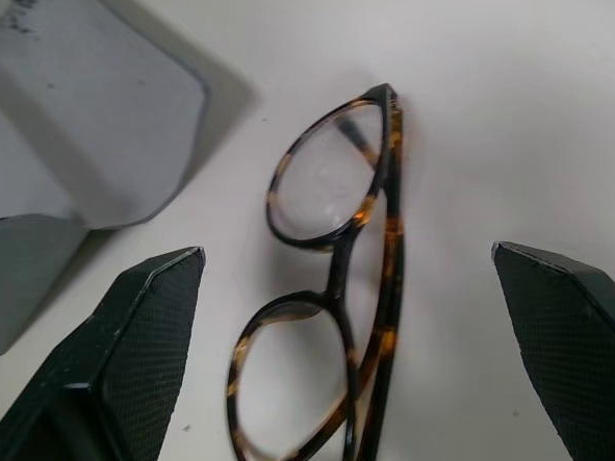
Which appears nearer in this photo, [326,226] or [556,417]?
[556,417]

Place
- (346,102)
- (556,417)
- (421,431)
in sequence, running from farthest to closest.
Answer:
(346,102), (421,431), (556,417)

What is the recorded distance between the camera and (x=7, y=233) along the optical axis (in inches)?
4.69

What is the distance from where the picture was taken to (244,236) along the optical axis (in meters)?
0.140

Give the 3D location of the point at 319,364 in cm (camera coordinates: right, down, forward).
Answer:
(0.4, 4.0, 12.3)

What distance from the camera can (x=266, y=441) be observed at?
11.9cm

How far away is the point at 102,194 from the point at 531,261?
5.67 inches

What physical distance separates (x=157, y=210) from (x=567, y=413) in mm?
132

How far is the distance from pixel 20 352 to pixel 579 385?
16.3 centimetres

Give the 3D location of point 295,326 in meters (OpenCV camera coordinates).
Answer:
(-0.004, 0.029, 0.127)

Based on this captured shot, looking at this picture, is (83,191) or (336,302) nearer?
(336,302)

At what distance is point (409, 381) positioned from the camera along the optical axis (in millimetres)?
117

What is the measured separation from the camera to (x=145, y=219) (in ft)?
0.488

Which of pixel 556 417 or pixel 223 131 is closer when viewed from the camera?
pixel 556 417

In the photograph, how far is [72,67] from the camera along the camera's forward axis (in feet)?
0.584

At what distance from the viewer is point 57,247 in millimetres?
135

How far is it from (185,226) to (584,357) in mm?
120

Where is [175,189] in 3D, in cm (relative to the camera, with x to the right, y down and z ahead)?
(-4.8, -1.5, 15.1)

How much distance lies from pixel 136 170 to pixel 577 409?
0.150 m

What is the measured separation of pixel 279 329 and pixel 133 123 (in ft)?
0.334

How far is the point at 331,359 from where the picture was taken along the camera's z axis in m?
0.123

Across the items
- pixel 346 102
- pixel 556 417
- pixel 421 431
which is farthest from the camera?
pixel 346 102

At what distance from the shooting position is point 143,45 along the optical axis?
174mm
